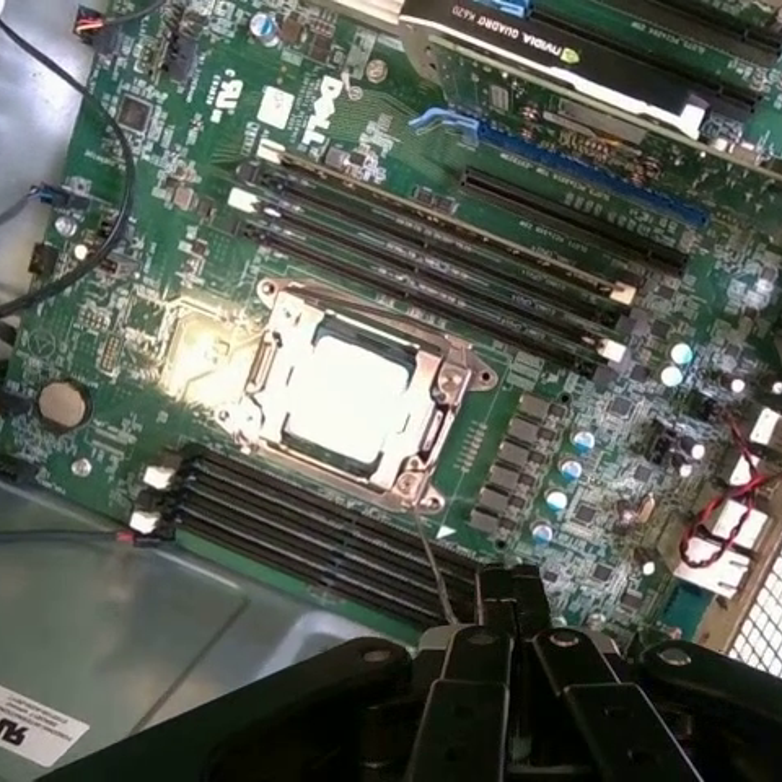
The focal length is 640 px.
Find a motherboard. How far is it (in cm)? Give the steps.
Position in the image: (460, 300)
Edges: (27, 314), (775, 320)
Apparent size = sqrt((775 - 27)^2 + (320 - 314)^2) = 748 px
True size: about 30.6 cm
Depth = focal length * true size / apparent size = 640 * 30.6 / 748 = 26.2 cm
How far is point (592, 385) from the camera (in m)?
0.254
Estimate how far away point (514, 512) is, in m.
0.264
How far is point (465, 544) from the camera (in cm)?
26.8
